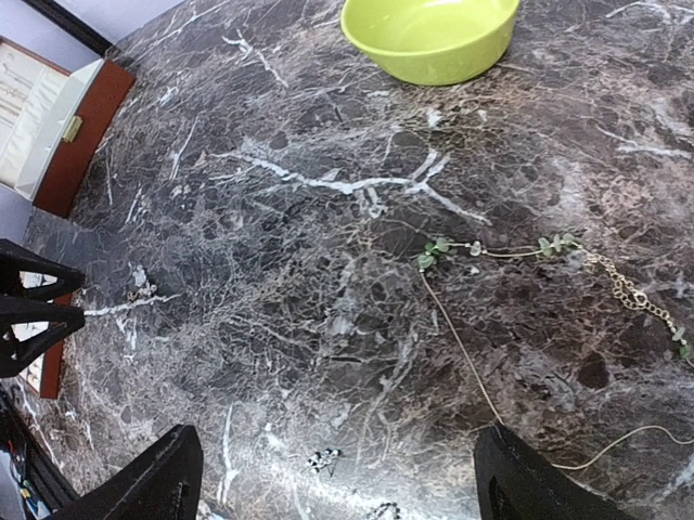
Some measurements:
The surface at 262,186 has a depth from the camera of 10.2 in.
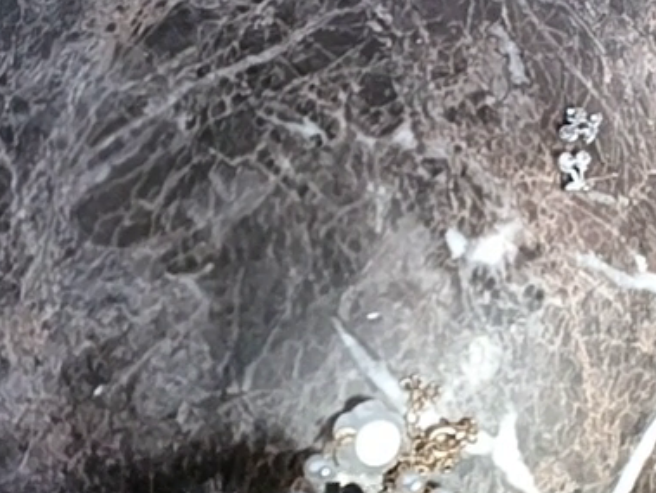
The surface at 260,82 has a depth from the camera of 4.6 in.
